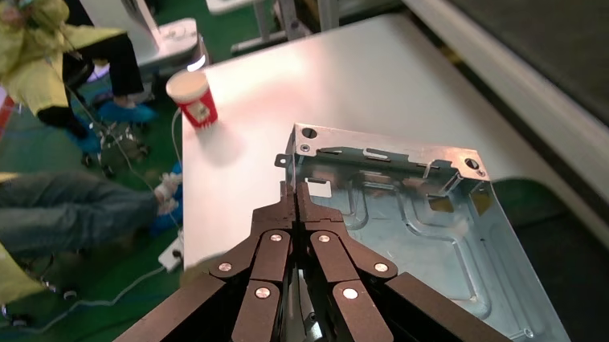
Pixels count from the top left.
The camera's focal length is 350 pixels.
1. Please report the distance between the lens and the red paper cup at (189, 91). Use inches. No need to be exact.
Approximately 26 in.
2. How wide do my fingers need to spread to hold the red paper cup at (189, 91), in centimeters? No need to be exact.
Approximately 7 cm.
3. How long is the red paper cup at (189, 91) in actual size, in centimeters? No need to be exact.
Approximately 12 cm.
